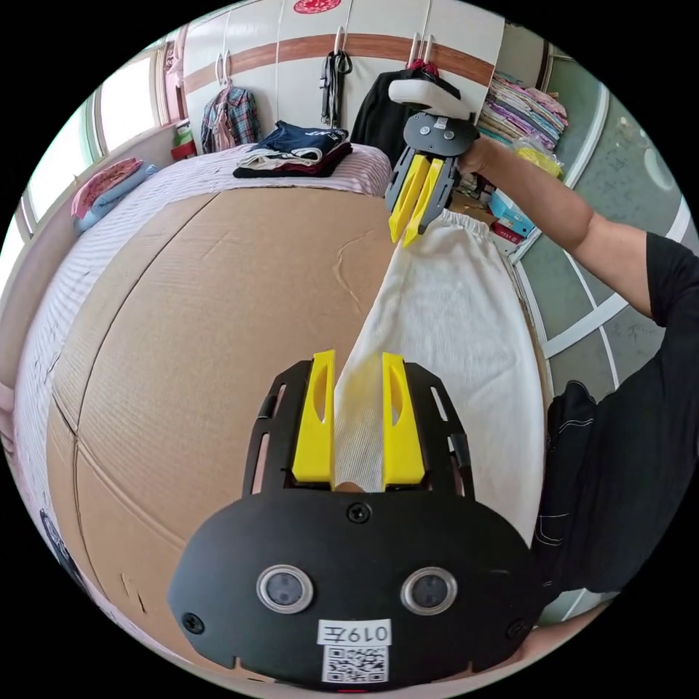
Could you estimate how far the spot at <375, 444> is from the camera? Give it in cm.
24.1 cm.
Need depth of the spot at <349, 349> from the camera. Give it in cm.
About 30.4 cm.
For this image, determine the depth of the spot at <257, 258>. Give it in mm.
Depth: 371 mm.
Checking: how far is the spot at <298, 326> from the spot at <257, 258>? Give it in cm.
Roughly 19.8 cm.
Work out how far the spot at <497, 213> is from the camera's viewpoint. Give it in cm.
Approximately 150.8 cm.
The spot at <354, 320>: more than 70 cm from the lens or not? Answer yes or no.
no
